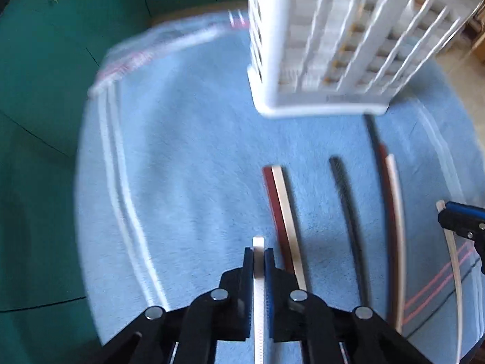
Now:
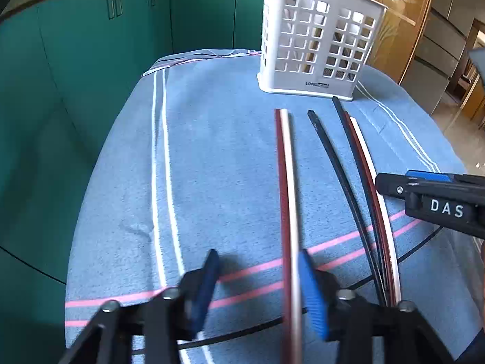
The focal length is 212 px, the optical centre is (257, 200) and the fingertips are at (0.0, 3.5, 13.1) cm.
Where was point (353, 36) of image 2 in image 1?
[419, 35]
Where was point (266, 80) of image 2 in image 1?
[263, 97]
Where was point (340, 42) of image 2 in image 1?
[396, 44]
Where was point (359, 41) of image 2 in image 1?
[426, 42]
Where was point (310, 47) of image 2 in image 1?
[341, 51]
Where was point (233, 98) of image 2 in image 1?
[216, 140]
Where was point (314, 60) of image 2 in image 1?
[346, 69]
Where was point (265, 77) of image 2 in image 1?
[262, 93]
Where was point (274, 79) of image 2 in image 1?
[277, 97]
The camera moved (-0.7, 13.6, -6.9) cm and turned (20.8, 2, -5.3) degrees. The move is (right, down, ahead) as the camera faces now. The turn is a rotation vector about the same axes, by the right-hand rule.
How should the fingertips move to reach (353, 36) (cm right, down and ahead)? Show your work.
Match in image 1: (419, 35)
Lens distortion: too large to triangulate
Depth by eye ≈ 17.8 cm
Right of the camera ≈ 11.6 cm
Down from the camera ≈ -19.8 cm
From the fingertips = (right, down, depth) - fingertips = (11.6, -19.8, 17.8) - (0.0, 3.5, 13.1) = (11.6, -23.3, 4.7) cm
Between the fingers? no
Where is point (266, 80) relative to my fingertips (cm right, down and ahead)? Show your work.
Match in image 1: (263, 97)
Lens distortion: too large to triangulate
Depth by eye ≈ 24.2 cm
Right of the camera ≈ 1.1 cm
Down from the camera ≈ -15.4 cm
From the fingertips = (right, down, depth) - fingertips = (1.1, -15.4, 24.2) - (0.0, 3.5, 13.1) = (1.1, -18.9, 11.1) cm
Between the fingers? no
